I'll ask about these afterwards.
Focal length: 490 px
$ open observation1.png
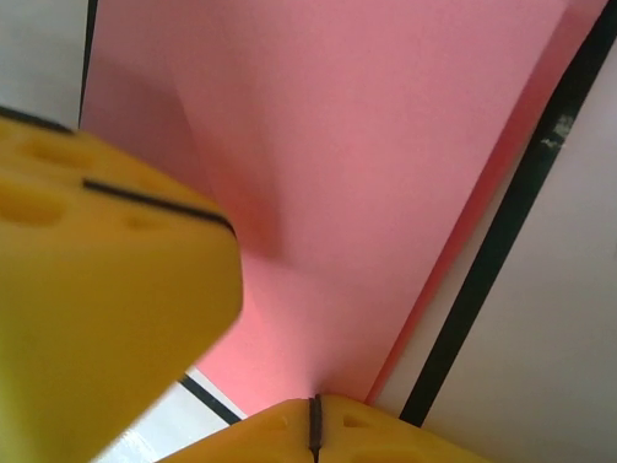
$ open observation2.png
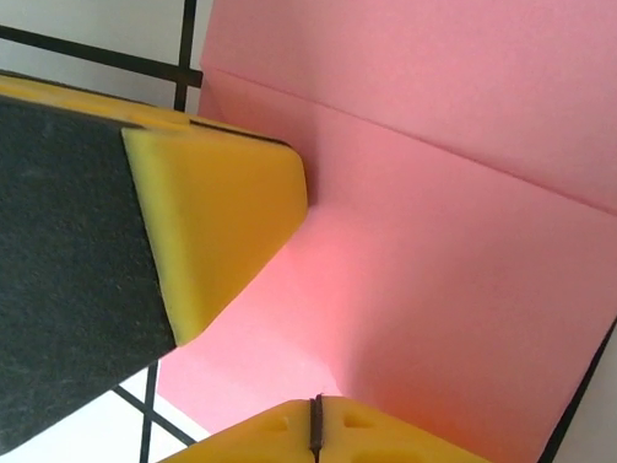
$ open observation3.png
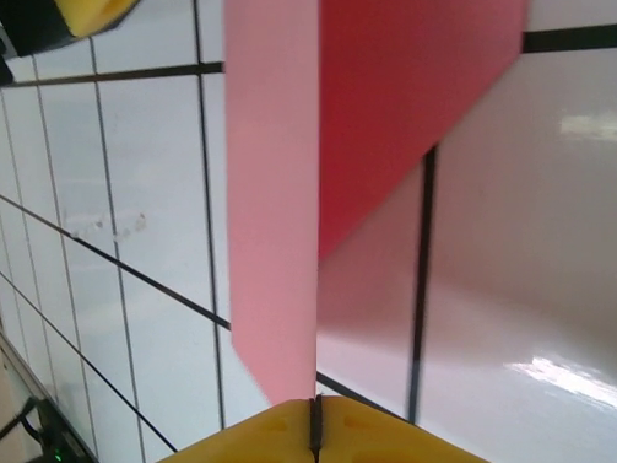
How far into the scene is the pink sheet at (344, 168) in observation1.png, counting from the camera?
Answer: 8.1 centimeters.
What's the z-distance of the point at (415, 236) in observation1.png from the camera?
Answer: 7.7 centimeters.
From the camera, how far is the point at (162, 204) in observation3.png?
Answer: 22.1 centimeters.
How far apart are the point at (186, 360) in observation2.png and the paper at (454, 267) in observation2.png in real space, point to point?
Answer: 8.1 centimeters.
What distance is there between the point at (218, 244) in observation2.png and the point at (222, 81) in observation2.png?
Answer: 4.9 centimeters.
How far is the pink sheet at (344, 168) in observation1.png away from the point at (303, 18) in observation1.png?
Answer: 2.5 centimeters.
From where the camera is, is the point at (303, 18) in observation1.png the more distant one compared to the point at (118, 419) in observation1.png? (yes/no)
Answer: Yes.
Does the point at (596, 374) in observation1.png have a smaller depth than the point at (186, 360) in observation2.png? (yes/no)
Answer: Yes.
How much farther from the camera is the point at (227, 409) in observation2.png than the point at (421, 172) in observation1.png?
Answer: 5.5 centimeters.
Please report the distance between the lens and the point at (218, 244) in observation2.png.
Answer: 8.0 centimeters.
